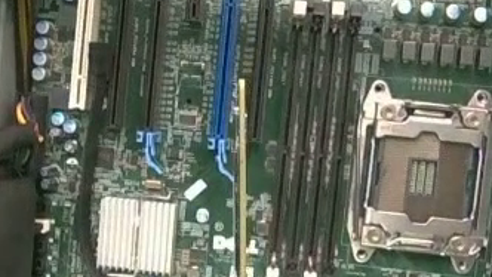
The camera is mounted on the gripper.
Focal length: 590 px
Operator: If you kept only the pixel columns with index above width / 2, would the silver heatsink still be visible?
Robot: no
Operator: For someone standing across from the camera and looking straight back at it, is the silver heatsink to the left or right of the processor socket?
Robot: right
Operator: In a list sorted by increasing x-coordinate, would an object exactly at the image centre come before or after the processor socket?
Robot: before
